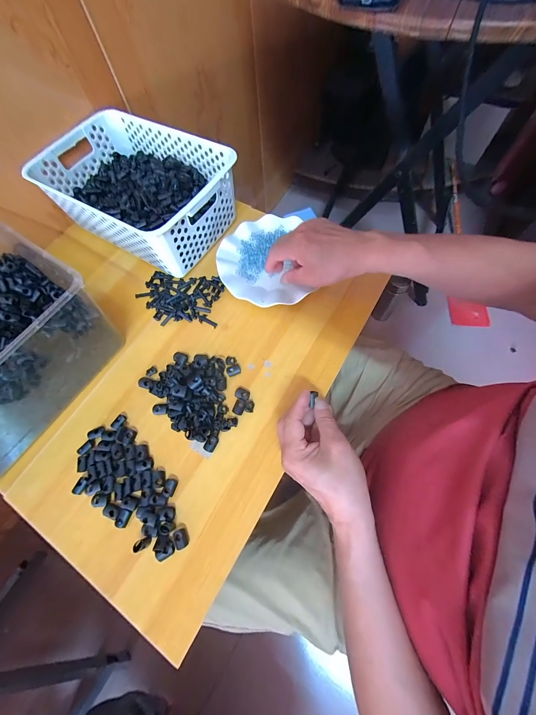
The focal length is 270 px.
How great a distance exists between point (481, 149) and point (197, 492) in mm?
1590

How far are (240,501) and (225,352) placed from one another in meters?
0.206

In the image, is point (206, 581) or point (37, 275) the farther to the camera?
point (37, 275)

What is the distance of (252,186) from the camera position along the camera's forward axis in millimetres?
1297

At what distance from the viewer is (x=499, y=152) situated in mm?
1115

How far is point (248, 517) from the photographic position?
0.330 meters

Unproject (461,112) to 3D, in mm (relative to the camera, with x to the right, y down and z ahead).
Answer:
(692, -879, 970)

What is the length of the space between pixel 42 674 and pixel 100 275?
82.5 centimetres

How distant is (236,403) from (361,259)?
9.73 inches

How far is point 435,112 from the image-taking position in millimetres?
963

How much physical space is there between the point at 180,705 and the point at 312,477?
834mm

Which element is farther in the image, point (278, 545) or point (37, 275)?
point (37, 275)

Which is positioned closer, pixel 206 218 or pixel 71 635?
pixel 206 218

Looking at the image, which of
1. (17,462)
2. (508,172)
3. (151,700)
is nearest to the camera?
(17,462)

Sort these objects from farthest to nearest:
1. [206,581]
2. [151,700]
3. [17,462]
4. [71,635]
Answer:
[71,635]
[151,700]
[17,462]
[206,581]

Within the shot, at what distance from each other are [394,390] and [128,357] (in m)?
0.425

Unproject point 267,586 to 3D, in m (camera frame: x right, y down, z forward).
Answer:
(-0.001, 0.291, 0.344)

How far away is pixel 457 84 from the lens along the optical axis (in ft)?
2.871

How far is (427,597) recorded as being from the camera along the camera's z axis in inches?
8.57

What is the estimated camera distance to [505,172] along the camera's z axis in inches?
46.52

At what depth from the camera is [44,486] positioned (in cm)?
35.3

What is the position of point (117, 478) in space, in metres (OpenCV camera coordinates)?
(-0.194, 0.156, 0.349)

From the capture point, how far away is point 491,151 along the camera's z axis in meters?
1.112
